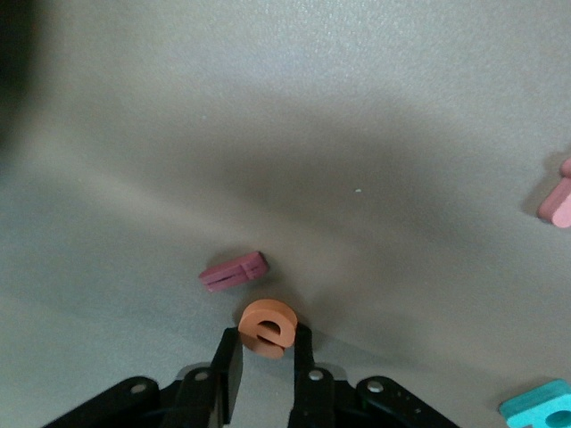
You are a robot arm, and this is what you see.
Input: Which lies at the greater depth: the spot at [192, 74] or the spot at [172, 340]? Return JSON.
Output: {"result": "spot at [172, 340]"}
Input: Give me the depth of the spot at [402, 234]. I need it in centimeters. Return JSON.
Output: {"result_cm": 13.3}
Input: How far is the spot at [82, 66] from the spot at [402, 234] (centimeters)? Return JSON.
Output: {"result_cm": 13.1}
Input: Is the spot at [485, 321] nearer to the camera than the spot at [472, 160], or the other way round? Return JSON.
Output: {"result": "spot at [472, 160]"}
